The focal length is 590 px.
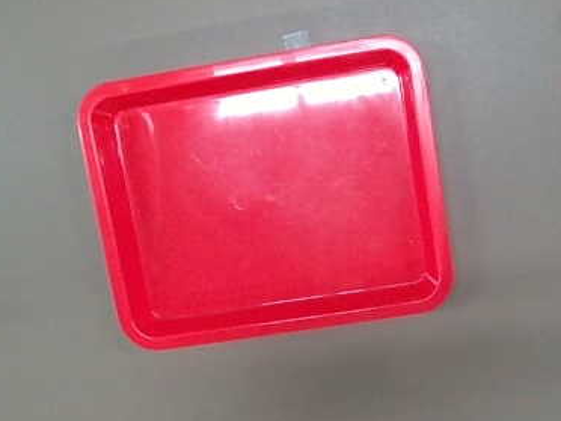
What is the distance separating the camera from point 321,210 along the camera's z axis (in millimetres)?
580

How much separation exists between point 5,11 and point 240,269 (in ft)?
1.125

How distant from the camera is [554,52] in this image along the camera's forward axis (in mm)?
532

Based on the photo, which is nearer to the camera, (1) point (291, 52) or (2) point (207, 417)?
(1) point (291, 52)

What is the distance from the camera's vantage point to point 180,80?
22.08 inches

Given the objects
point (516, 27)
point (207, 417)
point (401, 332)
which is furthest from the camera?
point (207, 417)

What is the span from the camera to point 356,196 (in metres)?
0.573

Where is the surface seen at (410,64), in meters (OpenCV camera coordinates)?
(0.119, -0.133, 0.527)

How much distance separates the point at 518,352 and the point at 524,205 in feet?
0.489

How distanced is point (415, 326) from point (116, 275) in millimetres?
300

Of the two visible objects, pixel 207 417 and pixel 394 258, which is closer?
pixel 394 258

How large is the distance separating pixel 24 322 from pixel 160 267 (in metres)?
0.160

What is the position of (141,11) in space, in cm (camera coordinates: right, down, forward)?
(-13.3, -19.3, 59.1)

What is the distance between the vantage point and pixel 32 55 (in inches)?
24.14

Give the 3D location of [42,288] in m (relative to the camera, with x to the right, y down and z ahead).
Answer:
(-0.245, 0.082, 0.637)

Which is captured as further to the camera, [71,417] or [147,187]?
[71,417]

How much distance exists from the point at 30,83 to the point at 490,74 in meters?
0.453

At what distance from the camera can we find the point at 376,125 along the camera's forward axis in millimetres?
564

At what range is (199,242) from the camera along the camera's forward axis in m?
0.603

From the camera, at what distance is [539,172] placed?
545 millimetres

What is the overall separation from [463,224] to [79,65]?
41.1 cm

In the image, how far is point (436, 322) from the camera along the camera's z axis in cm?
57.4

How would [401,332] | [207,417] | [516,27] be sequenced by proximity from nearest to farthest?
1. [516,27]
2. [401,332]
3. [207,417]
